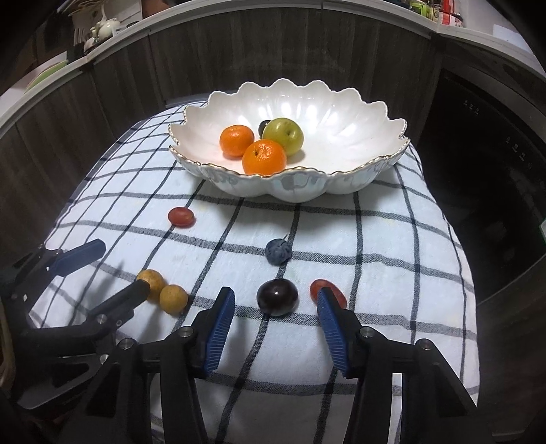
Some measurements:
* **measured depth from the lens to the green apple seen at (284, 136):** 21.3 cm
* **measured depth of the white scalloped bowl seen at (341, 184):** 15.8 cm
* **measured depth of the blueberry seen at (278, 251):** 16.3 cm
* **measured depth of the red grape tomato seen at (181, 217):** 18.9 cm
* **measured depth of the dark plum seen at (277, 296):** 13.1 cm
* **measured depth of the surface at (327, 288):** 11.6 cm
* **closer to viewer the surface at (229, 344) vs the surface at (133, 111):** the surface at (229, 344)
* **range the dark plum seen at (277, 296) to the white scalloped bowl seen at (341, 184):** 9.8 cm
